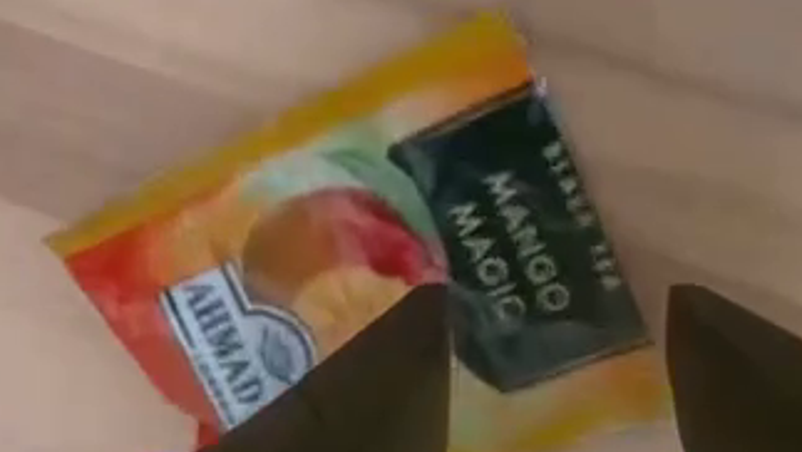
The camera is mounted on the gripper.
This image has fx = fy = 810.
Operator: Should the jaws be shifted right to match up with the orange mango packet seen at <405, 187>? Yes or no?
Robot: no
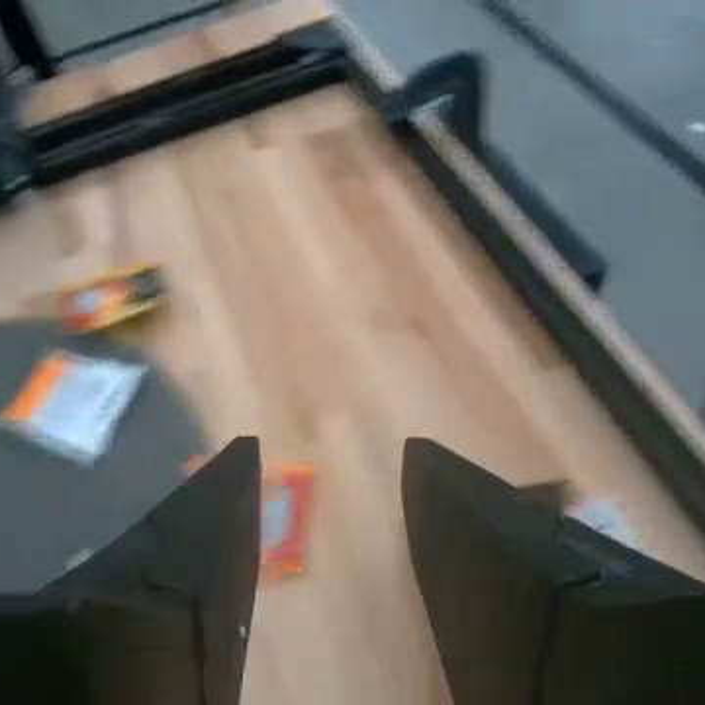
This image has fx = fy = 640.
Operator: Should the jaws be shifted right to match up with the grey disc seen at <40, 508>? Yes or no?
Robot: no
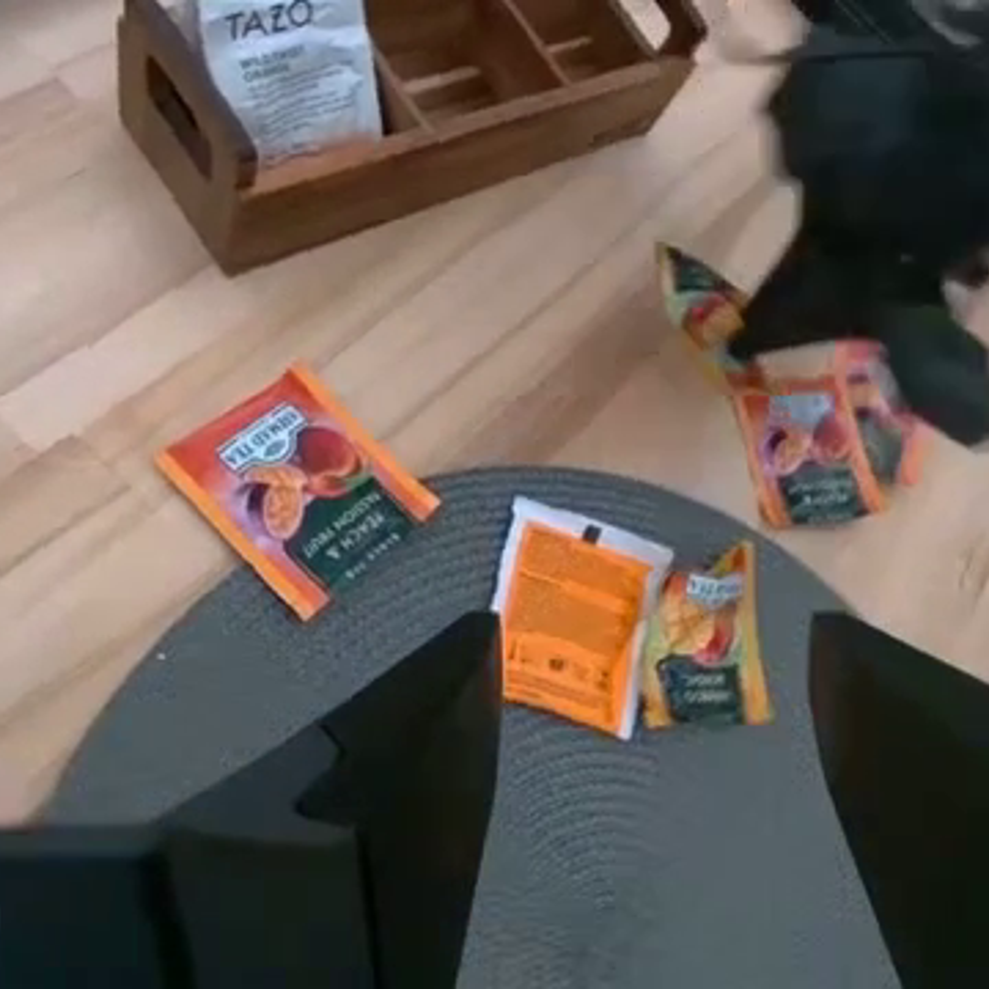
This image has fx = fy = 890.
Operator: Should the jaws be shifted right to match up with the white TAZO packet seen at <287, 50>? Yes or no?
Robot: no
